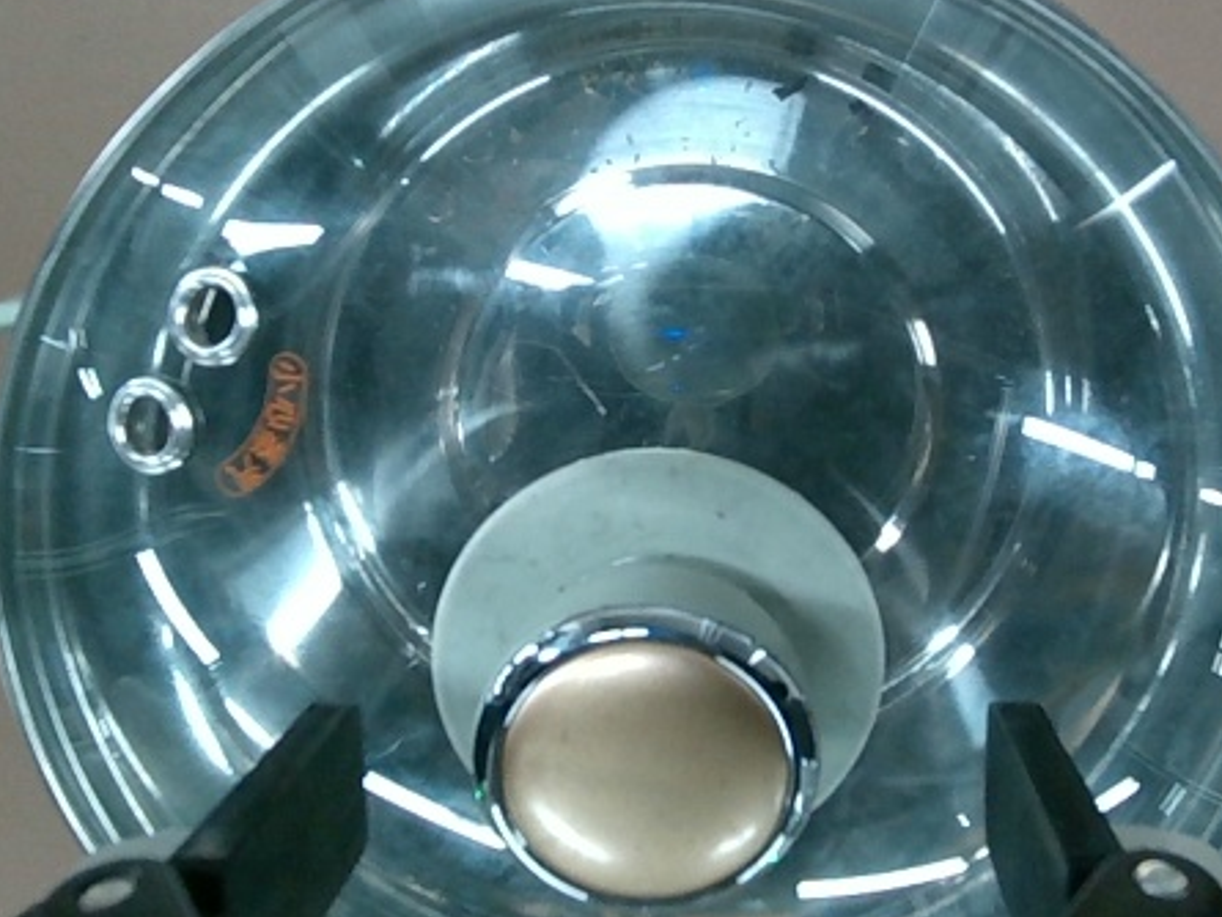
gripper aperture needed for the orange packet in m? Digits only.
not in the image
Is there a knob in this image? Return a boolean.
true
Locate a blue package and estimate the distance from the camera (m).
not in view
